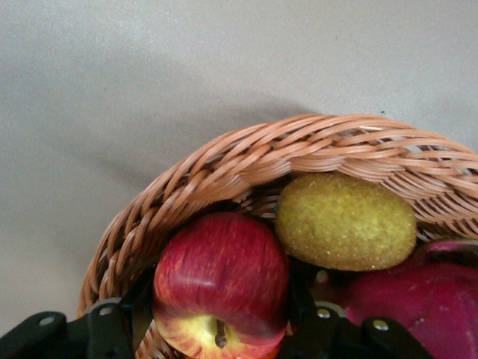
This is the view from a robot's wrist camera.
need width of the yellow-brown kiwi-like fruit
=> 4.5cm
camera to the red apple distance pls
=> 11.8cm
real length of the yellow-brown kiwi-like fruit?
=> 6.7cm
how far is it the yellow-brown kiwi-like fruit at (345, 221) to the red apple at (220, 276)
=> 5.9cm
